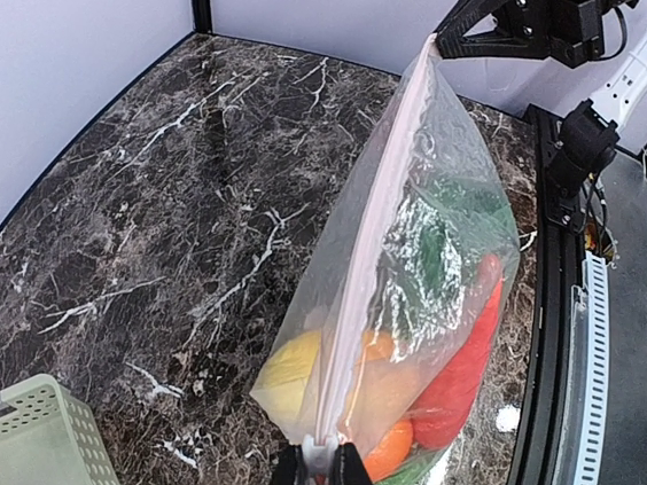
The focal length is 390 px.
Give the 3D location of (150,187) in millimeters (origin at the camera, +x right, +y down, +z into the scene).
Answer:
(-228, -74, 485)

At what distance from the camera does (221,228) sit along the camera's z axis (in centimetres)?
45.9

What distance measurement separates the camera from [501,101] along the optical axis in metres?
0.716

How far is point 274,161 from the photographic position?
1.730 ft

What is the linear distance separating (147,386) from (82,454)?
0.114 metres

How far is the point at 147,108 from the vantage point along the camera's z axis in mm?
577

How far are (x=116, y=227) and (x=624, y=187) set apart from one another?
2.748 feet

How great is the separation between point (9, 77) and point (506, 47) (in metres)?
0.579

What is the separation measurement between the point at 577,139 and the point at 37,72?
77.4 centimetres

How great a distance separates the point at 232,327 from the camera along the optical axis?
1.291ft

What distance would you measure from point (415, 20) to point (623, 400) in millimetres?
699

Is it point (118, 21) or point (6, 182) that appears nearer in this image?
point (6, 182)

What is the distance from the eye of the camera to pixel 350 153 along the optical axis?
0.548 metres

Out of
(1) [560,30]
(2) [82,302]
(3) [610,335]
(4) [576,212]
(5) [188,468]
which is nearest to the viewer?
(1) [560,30]

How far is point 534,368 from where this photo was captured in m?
0.391

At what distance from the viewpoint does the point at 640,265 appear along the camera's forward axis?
48.8 cm

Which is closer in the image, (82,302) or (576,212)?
(82,302)

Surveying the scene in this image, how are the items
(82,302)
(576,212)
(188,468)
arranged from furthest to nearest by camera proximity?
(576,212) > (82,302) > (188,468)

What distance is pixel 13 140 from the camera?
428 millimetres

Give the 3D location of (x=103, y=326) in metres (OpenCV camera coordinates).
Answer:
(-0.239, 0.091, 0.377)

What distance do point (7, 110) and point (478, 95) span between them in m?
0.831

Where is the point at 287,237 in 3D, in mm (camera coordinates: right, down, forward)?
(-42, -5, 460)
